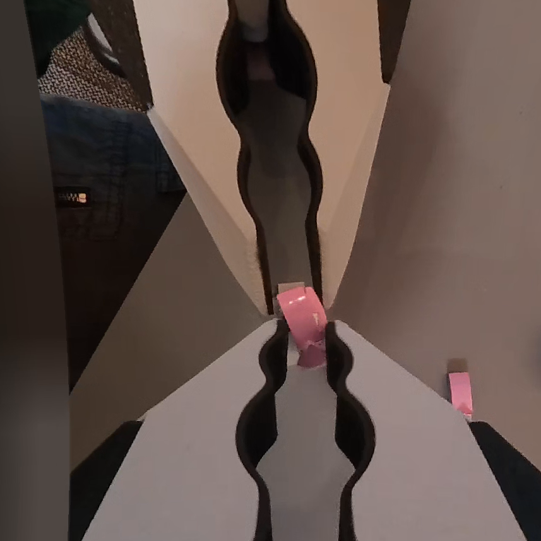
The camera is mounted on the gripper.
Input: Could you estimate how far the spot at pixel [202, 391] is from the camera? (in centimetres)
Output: ~10 cm
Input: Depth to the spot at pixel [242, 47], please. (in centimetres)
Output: ~20 cm
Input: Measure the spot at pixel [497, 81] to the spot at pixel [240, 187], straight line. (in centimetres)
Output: ~15 cm
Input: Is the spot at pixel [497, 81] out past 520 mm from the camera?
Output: Nope
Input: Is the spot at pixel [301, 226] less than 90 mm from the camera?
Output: Nope
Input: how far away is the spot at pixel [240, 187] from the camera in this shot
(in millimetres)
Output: ~152 mm
